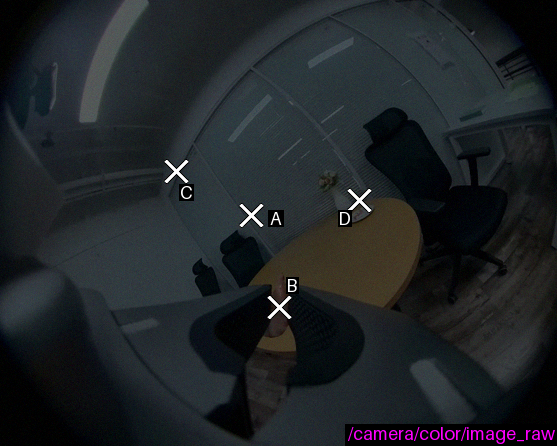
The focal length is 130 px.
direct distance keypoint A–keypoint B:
51.8 inches.
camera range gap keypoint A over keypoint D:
15.8 inches.
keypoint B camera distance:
3.9 inches.
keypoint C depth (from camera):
62.2 inches.
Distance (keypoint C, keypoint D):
92.1 inches.
